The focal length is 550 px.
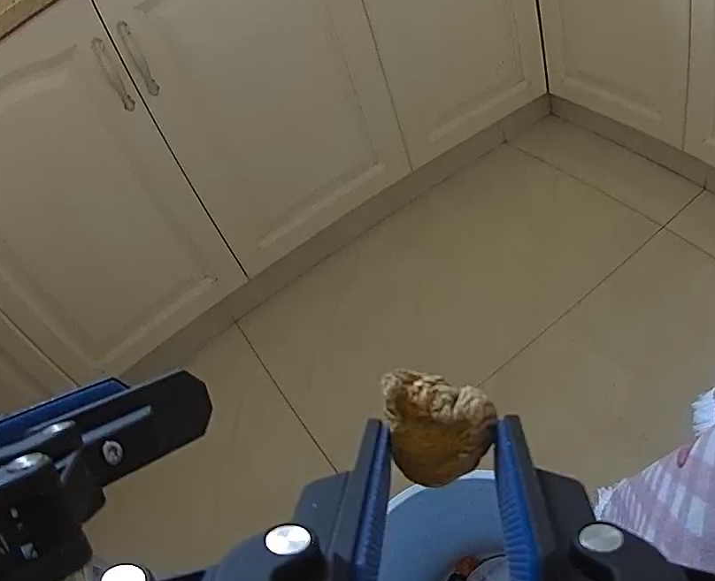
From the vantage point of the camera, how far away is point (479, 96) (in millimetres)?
1179

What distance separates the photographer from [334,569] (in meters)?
0.074

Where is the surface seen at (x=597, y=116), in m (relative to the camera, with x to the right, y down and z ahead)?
(0.564, -0.424, 1.171)

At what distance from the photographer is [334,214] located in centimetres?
115.4

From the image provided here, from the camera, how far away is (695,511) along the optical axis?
0.474 feet

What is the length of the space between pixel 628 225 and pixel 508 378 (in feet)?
1.420

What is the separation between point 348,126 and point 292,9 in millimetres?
275

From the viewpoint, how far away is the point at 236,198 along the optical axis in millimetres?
1011

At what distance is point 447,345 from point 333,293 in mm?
285

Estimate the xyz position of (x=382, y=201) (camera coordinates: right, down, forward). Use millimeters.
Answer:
(54, -198, 1206)

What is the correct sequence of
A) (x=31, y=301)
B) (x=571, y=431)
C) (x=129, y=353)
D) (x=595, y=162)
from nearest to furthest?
1. (x=571, y=431)
2. (x=31, y=301)
3. (x=129, y=353)
4. (x=595, y=162)

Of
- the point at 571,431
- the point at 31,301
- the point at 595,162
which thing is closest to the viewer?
the point at 571,431

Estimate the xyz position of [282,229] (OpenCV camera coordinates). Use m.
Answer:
(-0.154, -0.124, 1.106)

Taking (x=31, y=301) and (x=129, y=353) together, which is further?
(x=129, y=353)

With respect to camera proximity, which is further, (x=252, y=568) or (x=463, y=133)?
(x=463, y=133)

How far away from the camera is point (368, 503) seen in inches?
3.55

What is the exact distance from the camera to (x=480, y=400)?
118 millimetres

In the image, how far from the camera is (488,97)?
119.2 centimetres

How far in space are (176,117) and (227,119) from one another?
0.314 ft

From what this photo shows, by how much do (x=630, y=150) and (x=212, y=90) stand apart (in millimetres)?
934

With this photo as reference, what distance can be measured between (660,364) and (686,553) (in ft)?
2.494

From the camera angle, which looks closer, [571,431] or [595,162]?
[571,431]

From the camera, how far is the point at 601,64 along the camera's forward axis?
1.055 metres
